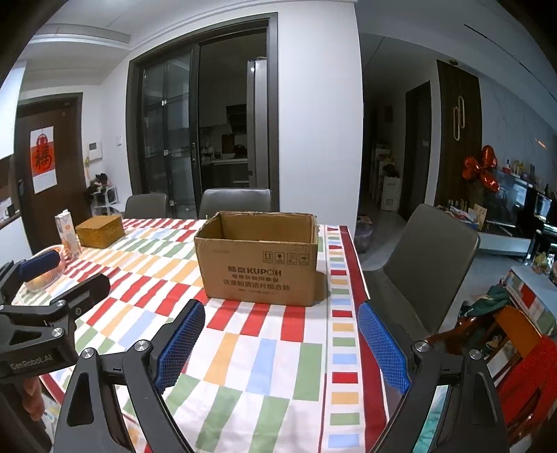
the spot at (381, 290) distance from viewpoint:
0.823 meters.
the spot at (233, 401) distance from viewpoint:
0.239 meters.
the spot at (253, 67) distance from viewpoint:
1.389 meters.
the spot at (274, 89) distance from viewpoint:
1.262 meters.
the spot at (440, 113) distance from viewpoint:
1.602 meters.
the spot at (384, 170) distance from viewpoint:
3.357 meters.
